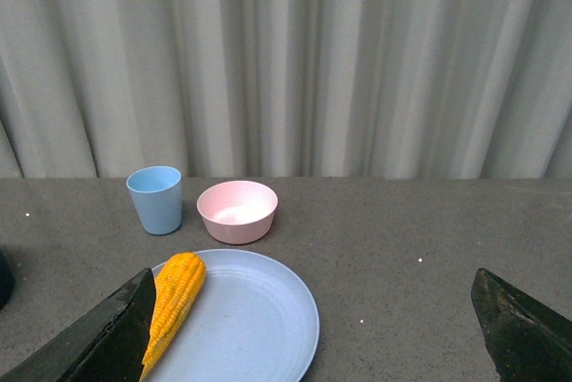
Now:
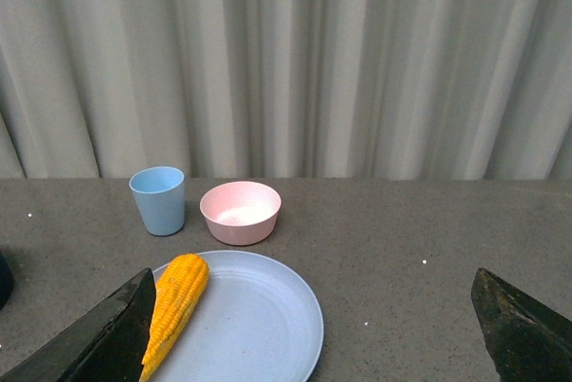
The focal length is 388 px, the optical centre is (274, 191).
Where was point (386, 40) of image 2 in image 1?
[381, 40]
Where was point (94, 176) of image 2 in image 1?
[92, 176]
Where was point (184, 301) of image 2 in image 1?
[180, 299]
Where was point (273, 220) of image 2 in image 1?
[270, 218]
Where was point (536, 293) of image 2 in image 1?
[530, 290]
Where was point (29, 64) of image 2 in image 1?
[26, 64]
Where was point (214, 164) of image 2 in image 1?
[211, 164]
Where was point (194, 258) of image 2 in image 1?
[191, 256]
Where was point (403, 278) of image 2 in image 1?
[399, 276]
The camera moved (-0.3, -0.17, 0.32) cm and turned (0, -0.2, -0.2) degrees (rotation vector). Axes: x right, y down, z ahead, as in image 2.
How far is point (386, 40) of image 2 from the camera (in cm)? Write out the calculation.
Same point in image 1: (381, 40)
Lens distortion: small
With the camera's turn undone = (381, 40) rotated by (0, 0.2, 0.2) degrees = (383, 40)
Parallax in x = 383 − 386 = -3 px, too small to triangulate
Depth by eye ≈ 63.8 cm
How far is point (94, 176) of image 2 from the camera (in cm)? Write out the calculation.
Same point in image 1: (92, 176)
Lens distortion: small
With the camera's turn undone = (92, 176) rotated by (0, 0.2, 0.2) degrees = (94, 175)
Parallax in y = 175 − 176 = -1 px, too small to triangulate
Depth by eye ≈ 74.2 cm
